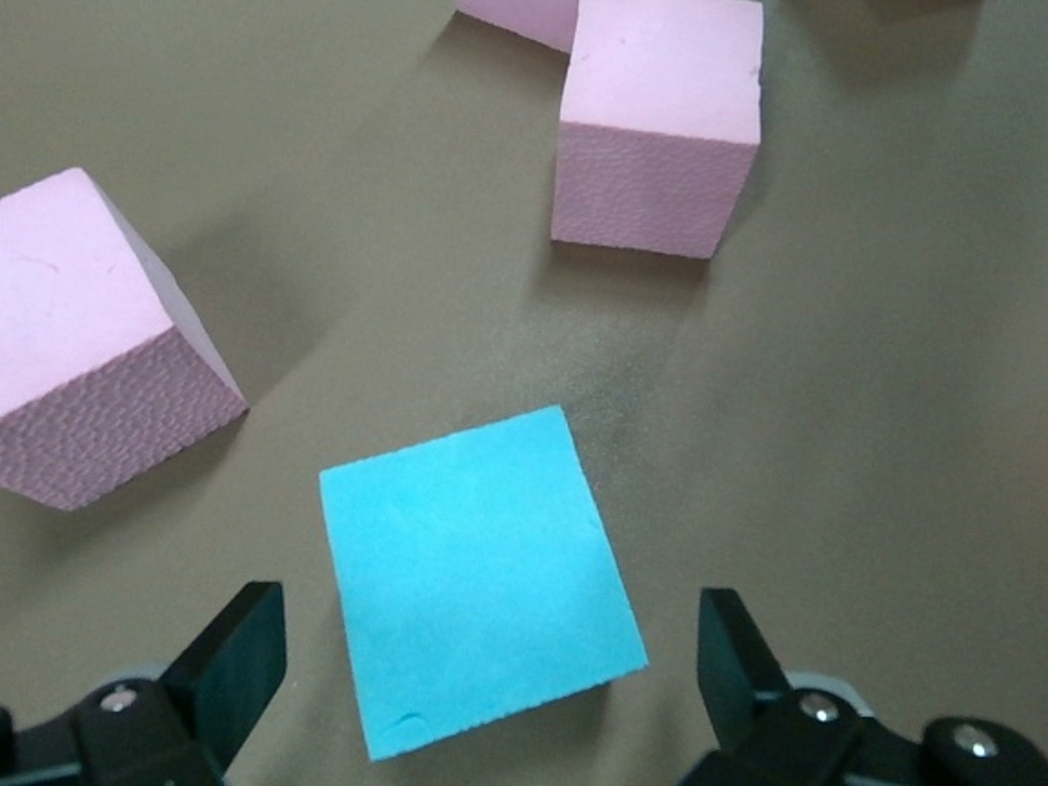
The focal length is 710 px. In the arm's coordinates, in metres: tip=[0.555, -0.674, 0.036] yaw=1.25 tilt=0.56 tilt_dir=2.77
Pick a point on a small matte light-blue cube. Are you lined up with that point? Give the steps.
Small matte light-blue cube: pixel (481, 579)
Where the gripper would land: (492, 623)
Offset right in the picture ≈ -0.002 m
Offset up in the picture ≈ 0.006 m
Picture right, in the arm's axes = (cos(yaw), sin(yaw)) = (cos(1.25), sin(1.25)) = (0.315, 0.949)
Picture up, in the arm's axes = (-sin(yaw), cos(yaw)) = (-0.949, 0.315)
Move = offset right × picture right + offset up × picture up = -0.002 × (0.315, 0.949) + 0.006 × (-0.949, 0.315) = (-0.006, 0.000) m
Goal = tip + move = (0.555, -0.674) + (-0.006, 0.000) = (0.549, -0.674) m
Length of the move = √((-0.006)² + 0.000²) = 0.006 m
Lined up (within 0.02 m)? 0.006 < 0.02, so yes
